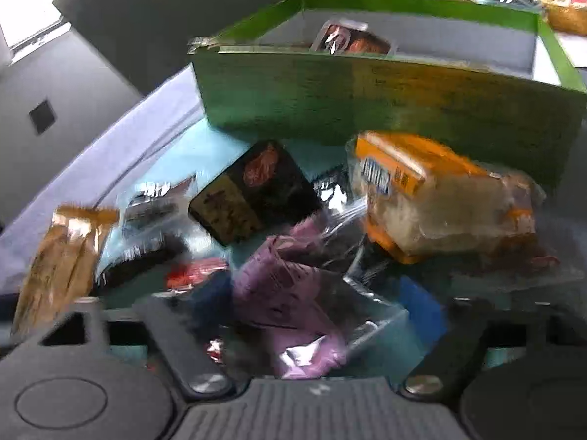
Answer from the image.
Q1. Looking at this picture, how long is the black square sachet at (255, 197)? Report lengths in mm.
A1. 57

